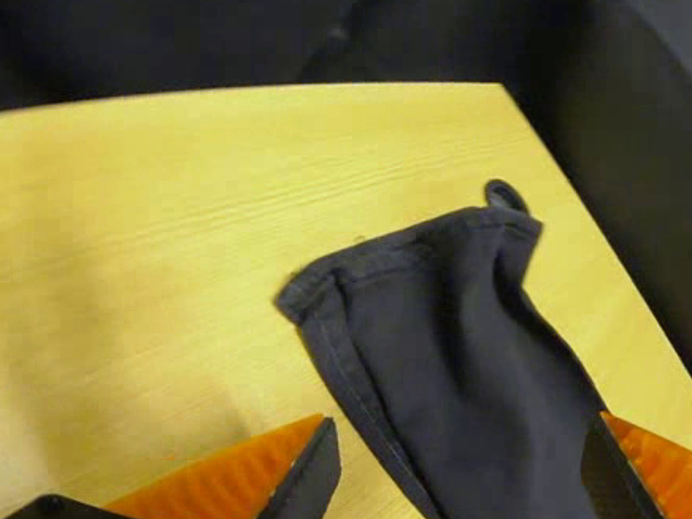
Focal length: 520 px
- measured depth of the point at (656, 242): 46 centimeters
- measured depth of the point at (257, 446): 13 centimeters
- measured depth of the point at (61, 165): 23 centimeters
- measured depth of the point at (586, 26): 44 centimeters
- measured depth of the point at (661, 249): 46 centimeters
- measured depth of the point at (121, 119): 26 centimeters
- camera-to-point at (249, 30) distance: 60 centimeters
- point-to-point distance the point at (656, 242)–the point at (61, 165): 53 centimeters
